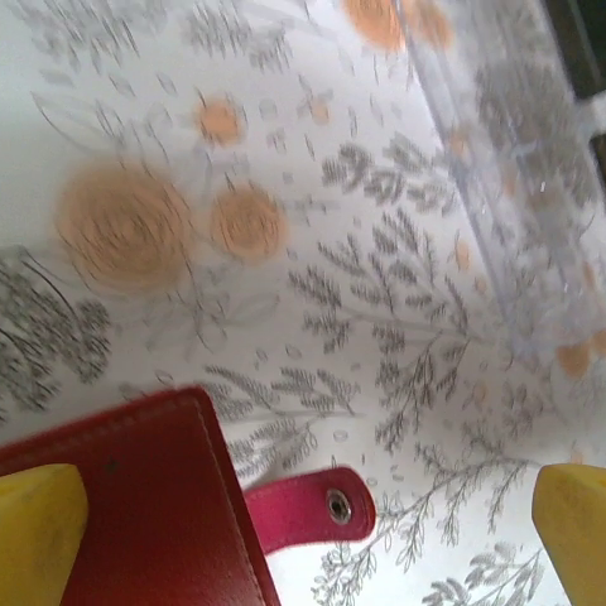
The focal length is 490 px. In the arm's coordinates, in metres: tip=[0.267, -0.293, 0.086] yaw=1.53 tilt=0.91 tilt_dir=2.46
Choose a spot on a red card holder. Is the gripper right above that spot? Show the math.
Red card holder: at (172, 537)
Where the gripper would land: (214, 466)
Gap right in the picture ≈ -0.011 m
Gap up in the picture ≈ -0.016 m
Picture right, in the arm's axes = (cos(yaw), sin(yaw)) = (cos(1.53), sin(1.53)) = (0.041, 0.999)
Picture up, in the arm's axes = (-sin(yaw), cos(yaw)) = (-0.999, 0.041)
Move = gap right · picture right + gap up · picture up = -0.011 · (0.041, 0.999) + (-0.016) · (-0.999, 0.041) = (0.016, -0.012) m
Goal = tip + move = (0.267, -0.293) + (0.016, -0.012) = (0.283, -0.305) m
Length of the move = √(0.016² + (-0.012)²) = 0.02000 m
Lined up (within 0.02 m)? 0.02000 ≥ 0.02, so no
